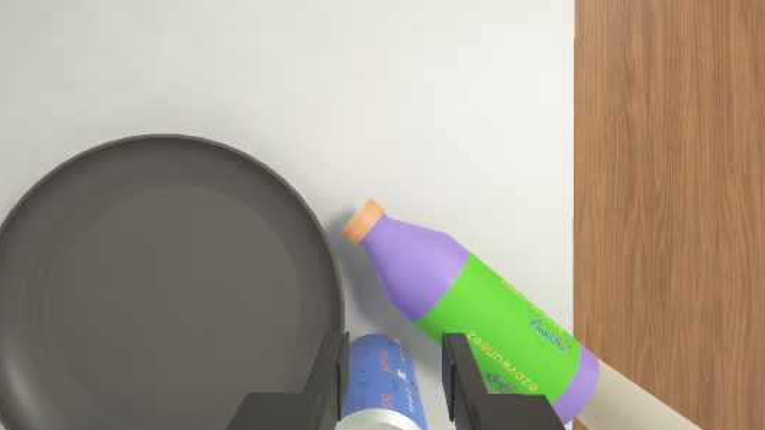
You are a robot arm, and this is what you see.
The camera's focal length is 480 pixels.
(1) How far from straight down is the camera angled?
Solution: ~1°.
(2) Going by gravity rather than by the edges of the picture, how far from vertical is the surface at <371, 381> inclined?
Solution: ~0°.
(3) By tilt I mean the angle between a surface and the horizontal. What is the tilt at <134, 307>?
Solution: ~0°.
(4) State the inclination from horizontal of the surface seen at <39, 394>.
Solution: ~36°.
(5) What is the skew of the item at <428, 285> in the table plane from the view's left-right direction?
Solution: ~40°.
